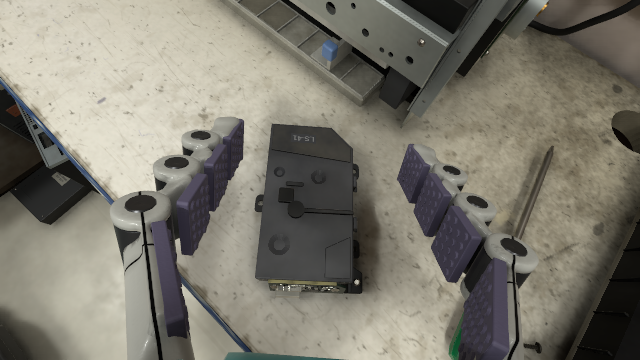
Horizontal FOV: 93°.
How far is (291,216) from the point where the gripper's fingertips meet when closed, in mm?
60

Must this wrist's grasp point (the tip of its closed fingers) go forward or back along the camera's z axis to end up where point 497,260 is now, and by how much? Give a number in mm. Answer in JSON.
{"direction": "back", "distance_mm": 59}

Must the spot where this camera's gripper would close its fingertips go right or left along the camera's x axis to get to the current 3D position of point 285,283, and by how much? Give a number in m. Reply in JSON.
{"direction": "left", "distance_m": 0.024}

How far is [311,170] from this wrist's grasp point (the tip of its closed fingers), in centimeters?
6.2

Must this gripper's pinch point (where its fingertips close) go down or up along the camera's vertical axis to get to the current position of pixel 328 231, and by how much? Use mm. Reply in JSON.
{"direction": "down", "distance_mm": 42}

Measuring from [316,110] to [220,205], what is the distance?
4.34 inches

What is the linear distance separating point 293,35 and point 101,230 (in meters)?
0.96

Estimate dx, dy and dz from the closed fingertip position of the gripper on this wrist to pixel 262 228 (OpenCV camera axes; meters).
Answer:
(-0.039, 0.040, 0.045)

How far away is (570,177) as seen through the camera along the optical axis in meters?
0.25

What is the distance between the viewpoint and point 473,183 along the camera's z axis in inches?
9.63

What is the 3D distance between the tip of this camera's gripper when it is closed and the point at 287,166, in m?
0.07

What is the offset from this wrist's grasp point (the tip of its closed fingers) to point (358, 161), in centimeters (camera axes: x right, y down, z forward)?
(2.8, -0.6, 9.5)

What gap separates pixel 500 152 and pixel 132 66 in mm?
321

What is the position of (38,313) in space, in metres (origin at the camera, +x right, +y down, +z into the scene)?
(-0.774, 0.367, 0.839)

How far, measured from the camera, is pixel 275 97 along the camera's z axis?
260 mm

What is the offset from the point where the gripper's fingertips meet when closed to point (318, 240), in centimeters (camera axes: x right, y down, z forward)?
(-0.4, 4.7, 4.4)

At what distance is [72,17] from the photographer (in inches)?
10.80

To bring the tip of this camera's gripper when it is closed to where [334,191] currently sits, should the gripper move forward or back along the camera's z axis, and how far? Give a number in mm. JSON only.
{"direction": "forward", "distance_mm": 57}

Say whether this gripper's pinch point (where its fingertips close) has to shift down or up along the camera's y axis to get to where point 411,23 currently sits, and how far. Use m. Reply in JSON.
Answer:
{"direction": "up", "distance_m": 0.080}

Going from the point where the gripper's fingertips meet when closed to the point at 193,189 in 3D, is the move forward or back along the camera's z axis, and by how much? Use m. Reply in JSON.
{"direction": "back", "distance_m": 0.054}
